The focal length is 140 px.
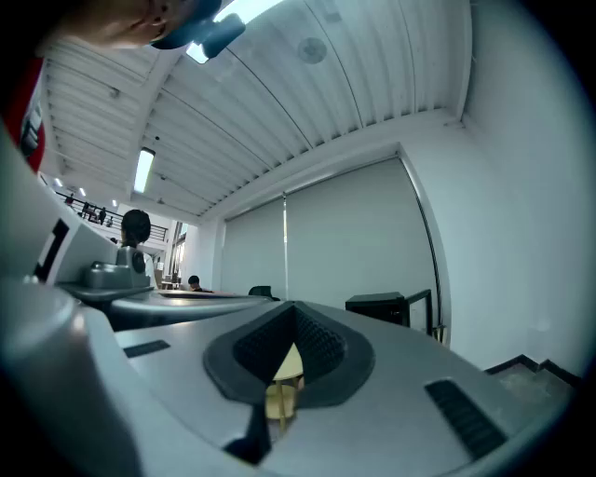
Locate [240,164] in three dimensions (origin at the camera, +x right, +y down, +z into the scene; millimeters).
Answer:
(-853, -1092, 2004)

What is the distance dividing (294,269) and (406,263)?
132.7cm

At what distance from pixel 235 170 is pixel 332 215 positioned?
1.720 meters

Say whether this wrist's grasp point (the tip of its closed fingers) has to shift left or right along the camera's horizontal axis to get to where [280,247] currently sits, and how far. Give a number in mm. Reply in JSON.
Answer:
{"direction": "left", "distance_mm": 207}

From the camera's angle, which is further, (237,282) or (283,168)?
(237,282)

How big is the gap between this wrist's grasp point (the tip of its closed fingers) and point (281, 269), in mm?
1930

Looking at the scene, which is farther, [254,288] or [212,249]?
[212,249]

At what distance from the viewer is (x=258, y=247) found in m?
2.336

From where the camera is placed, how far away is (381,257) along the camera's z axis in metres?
1.344

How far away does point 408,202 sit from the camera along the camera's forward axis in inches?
51.19

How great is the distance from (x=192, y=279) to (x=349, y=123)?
144.60 inches

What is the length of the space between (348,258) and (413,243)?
27.92 inches

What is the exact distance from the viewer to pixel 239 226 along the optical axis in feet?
9.089

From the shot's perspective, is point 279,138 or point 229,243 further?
point 229,243

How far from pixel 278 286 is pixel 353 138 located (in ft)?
7.338

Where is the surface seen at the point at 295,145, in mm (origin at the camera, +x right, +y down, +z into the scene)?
(8, -1227, 1775)

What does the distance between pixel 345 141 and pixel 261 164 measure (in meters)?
1.280

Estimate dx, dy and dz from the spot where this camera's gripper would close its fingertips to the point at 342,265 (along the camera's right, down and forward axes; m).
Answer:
(0.547, 0.314, 1.441)

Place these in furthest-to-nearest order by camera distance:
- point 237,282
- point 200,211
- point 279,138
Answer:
point 200,211 > point 237,282 > point 279,138

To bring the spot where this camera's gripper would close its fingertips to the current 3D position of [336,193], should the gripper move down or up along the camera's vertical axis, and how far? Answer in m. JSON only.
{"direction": "up", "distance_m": 0.598}

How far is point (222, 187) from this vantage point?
2.506 m

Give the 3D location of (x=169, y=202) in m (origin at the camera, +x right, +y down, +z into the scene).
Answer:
(-2.962, -0.742, 2.649)

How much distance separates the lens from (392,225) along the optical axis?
135.3cm

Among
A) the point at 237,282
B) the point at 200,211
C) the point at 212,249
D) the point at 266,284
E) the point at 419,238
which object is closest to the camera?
the point at 419,238

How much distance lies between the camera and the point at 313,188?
203.0 cm

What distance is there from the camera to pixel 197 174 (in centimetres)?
204.6

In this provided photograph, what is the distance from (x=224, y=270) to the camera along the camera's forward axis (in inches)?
107.00
